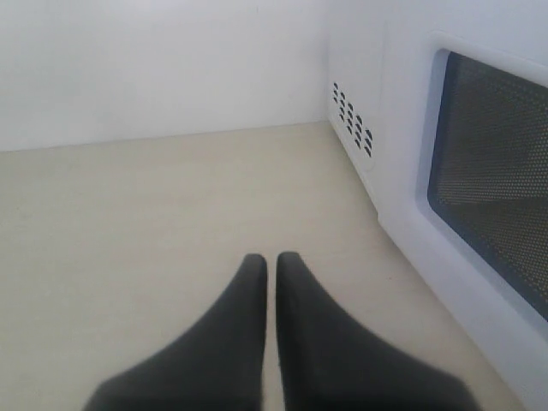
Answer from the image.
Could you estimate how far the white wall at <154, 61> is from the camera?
593 mm

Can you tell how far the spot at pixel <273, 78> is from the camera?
631 mm

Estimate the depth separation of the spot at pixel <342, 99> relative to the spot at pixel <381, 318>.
216 mm

